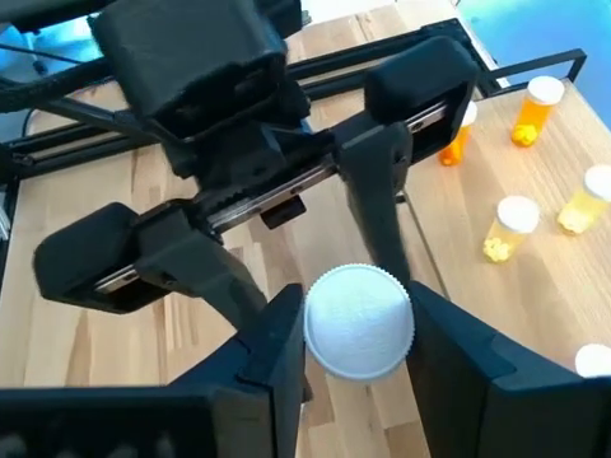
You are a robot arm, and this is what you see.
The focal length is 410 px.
sensor-to-spot at column 200, row 98 distance (m)	0.13
point-to-point distance the spot at column 200, row 98–the spot at column 103, row 204 (m)	0.54
depth at the spot at column 164, row 160 (m)	0.63
the spot at column 438, row 146 distance from lens (m)	0.20
the spot at column 488, row 150 z distance from camera (m)	0.38
measured depth of the spot at column 577, row 186 (m)	0.35
